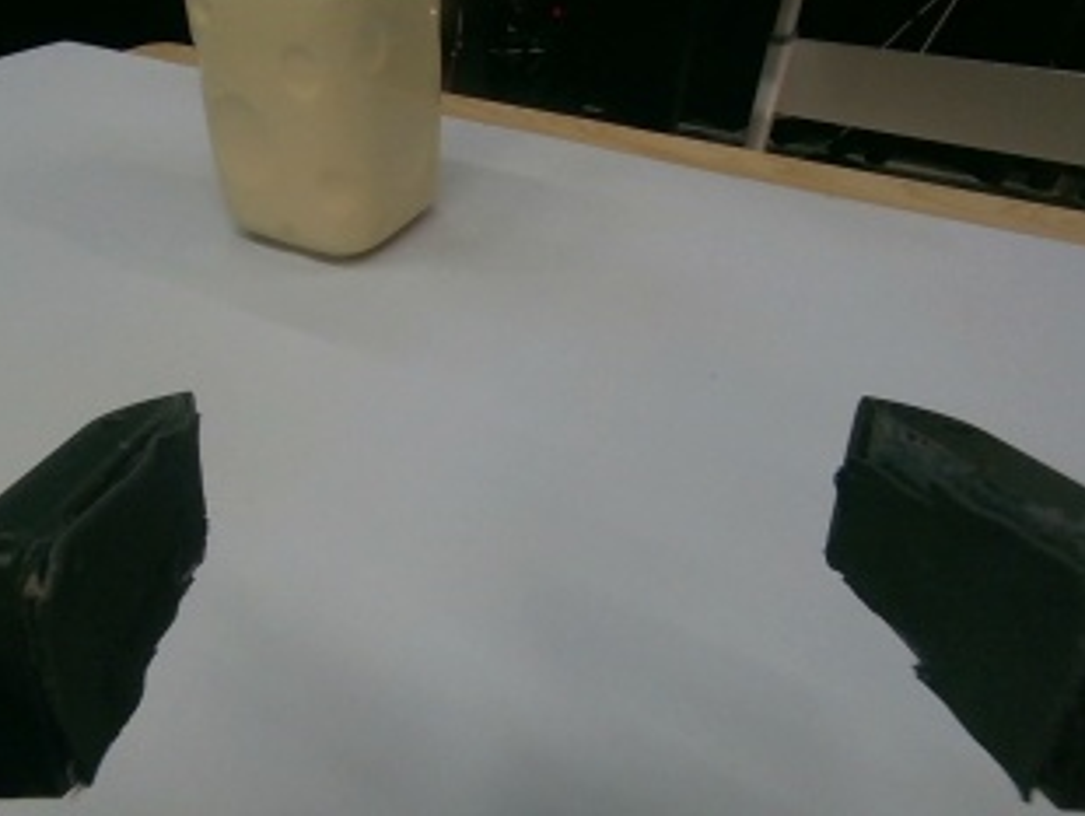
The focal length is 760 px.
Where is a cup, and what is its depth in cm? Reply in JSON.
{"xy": [320, 54], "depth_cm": 27.4}
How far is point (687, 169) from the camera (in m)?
0.413
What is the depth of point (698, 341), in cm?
28.6
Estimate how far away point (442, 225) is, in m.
0.362
